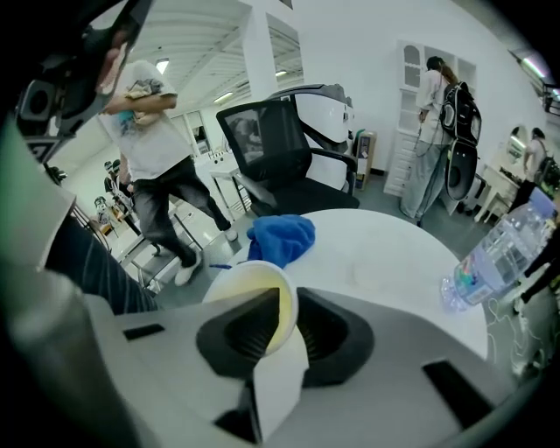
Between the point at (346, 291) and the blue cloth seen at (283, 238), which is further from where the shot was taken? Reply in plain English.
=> Out of the blue cloth seen at (283, 238) and the point at (346, 291), the one further from the camera is the blue cloth seen at (283, 238).
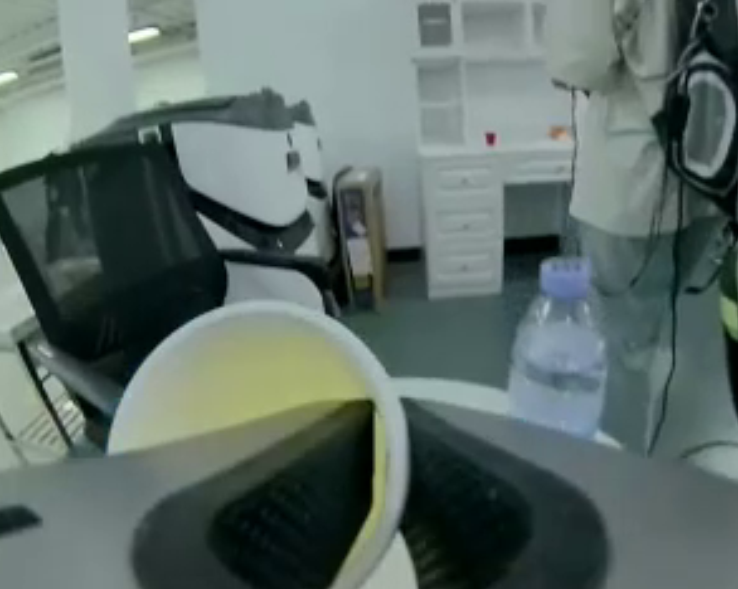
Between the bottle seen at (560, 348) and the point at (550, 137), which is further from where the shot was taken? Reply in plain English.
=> Out of the point at (550, 137) and the bottle seen at (560, 348), the one further from the camera is the point at (550, 137).
